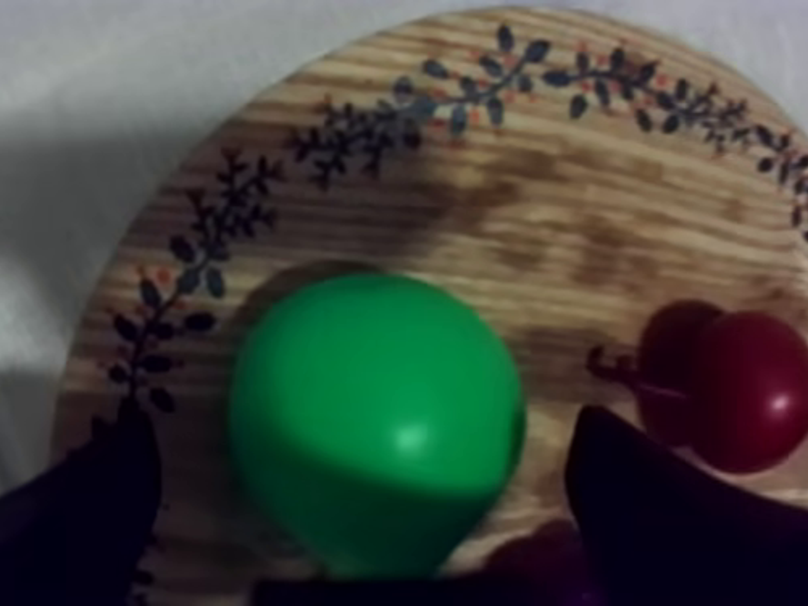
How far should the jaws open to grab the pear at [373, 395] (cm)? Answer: 6.4
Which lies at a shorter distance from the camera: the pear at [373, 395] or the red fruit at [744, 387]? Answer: pear
